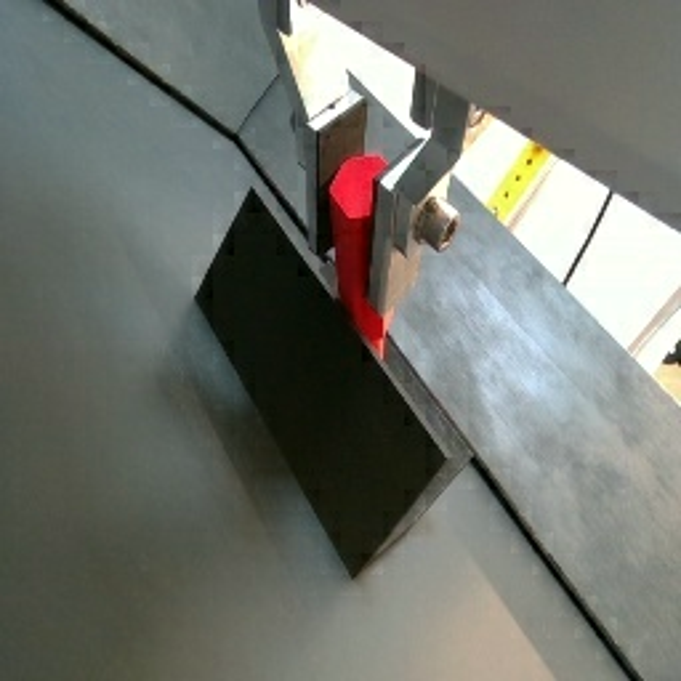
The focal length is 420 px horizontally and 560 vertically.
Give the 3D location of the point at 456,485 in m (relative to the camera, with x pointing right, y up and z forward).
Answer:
(0.087, -0.075, 0.293)

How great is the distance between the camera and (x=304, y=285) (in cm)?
16.6

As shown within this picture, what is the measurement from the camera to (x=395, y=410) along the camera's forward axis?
145 mm

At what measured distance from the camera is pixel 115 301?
153mm

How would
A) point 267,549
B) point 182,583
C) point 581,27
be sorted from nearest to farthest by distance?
point 581,27, point 182,583, point 267,549

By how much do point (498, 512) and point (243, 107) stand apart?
43.7 centimetres

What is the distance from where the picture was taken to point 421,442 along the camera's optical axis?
14.0cm

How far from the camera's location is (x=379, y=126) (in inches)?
21.15

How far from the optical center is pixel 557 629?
25.5cm

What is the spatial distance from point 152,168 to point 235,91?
273mm

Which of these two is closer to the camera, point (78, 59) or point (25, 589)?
point (25, 589)

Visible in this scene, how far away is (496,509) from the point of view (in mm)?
325

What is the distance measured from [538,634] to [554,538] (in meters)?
0.11

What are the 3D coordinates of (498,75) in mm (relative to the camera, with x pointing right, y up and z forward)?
(26, 31, 64)

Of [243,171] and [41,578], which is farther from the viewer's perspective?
[243,171]

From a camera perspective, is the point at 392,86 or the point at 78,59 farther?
the point at 392,86

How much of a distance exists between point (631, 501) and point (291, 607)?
34.6 centimetres

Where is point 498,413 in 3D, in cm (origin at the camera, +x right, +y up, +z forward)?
(14.8, -4.7, 36.9)

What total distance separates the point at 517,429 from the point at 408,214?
0.997ft

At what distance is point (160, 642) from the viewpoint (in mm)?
90

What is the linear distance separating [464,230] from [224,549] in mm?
417

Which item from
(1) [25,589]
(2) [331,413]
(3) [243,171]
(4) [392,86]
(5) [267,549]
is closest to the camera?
(1) [25,589]

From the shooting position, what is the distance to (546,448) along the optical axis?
35.8 centimetres
